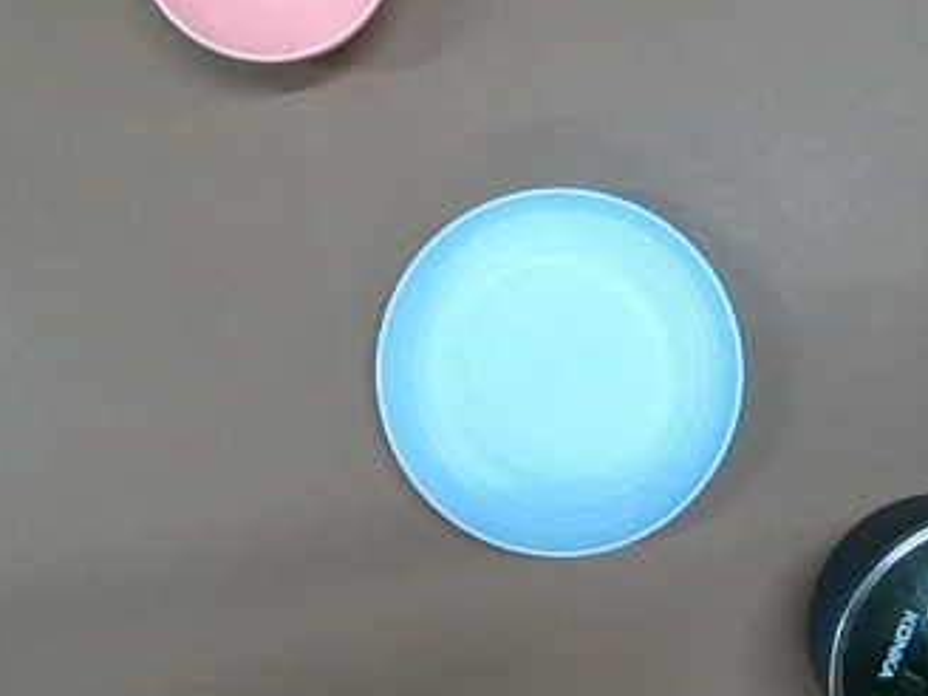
Operator: the blue plate, width
Measure in cm.
Robot: 19.8
Operator: Tell me the distance from the camera to the blue plate. Measure in cm.
Robot: 61.1
